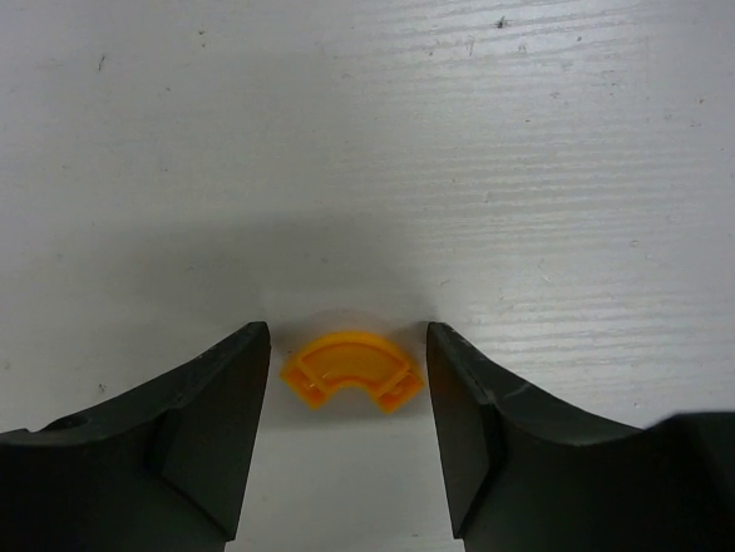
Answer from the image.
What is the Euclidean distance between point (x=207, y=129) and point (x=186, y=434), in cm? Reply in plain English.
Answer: Straight-line distance, point (x=207, y=129) to point (x=186, y=434): 8.9 cm.
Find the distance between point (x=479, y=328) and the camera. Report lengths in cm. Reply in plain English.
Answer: Along the camera's viewing axis, point (x=479, y=328) is 15.0 cm out.
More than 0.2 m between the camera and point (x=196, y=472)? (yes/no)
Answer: no
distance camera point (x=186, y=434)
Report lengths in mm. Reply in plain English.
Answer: Along the camera's viewing axis, point (x=186, y=434) is 82 mm out.
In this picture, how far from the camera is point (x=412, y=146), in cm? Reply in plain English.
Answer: The camera sees point (x=412, y=146) at a depth of 13.8 cm.
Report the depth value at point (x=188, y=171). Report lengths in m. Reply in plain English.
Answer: From where the picture was taken, point (x=188, y=171) is about 0.140 m away.
